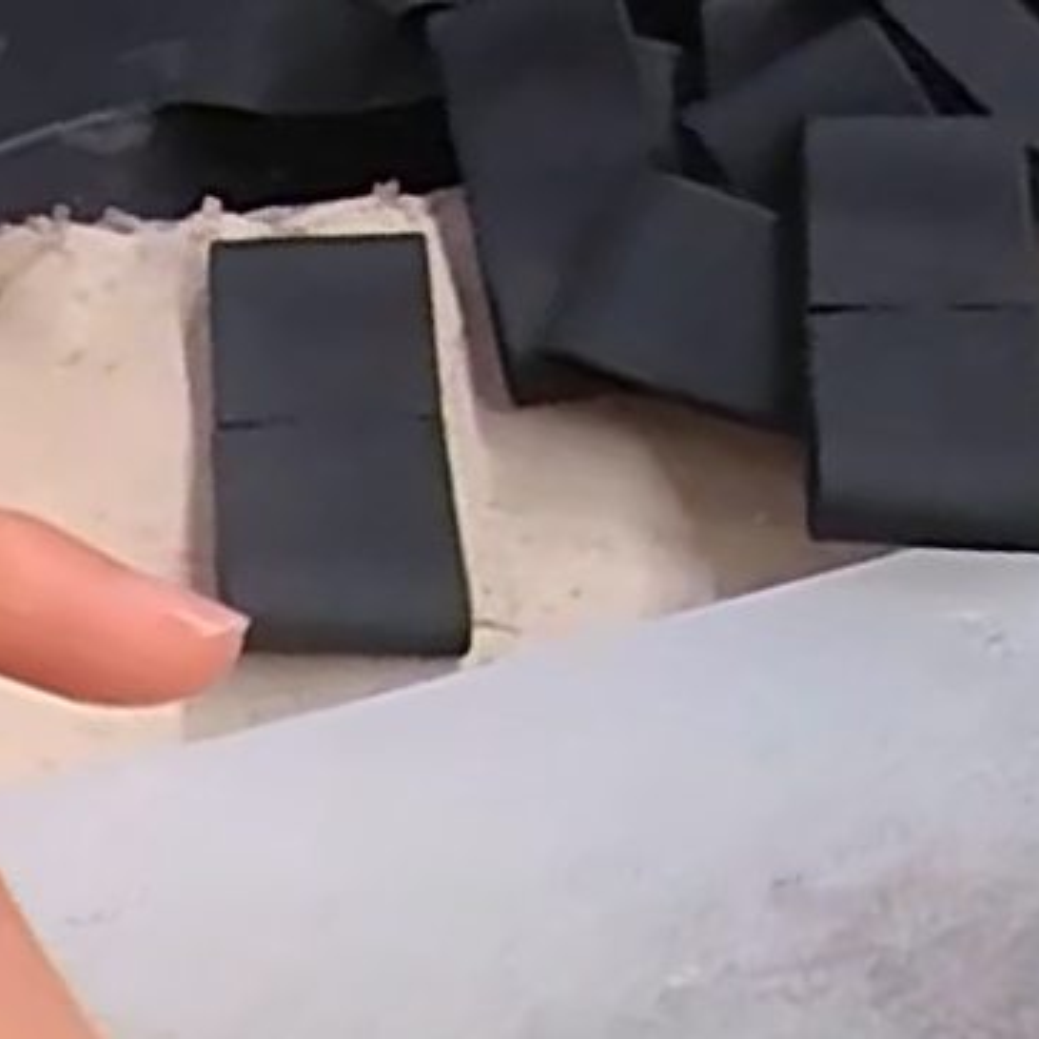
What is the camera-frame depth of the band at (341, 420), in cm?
22.0
